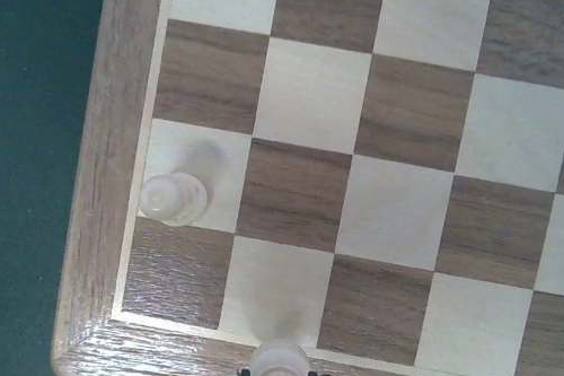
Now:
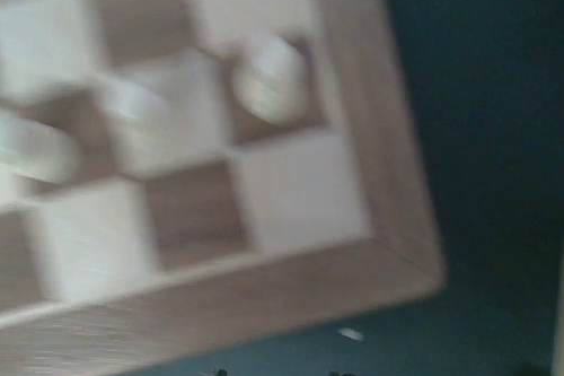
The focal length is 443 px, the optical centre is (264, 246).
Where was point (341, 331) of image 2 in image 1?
out of view
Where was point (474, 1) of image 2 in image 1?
out of view
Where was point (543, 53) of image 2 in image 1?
out of view
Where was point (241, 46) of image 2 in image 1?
out of view
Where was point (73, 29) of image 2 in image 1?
out of view
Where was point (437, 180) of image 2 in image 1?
out of view
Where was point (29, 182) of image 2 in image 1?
out of view
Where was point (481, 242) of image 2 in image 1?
out of view
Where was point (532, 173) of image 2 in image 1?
out of view
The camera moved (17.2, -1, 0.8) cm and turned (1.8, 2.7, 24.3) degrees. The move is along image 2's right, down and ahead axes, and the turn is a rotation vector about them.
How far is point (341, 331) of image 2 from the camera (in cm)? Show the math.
Same point in image 1: out of view, so can't triangulate
Depth ~ 15.7 cm
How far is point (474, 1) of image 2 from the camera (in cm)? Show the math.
Same point in image 1: out of view, so can't triangulate
Depth ~ 15.5 cm
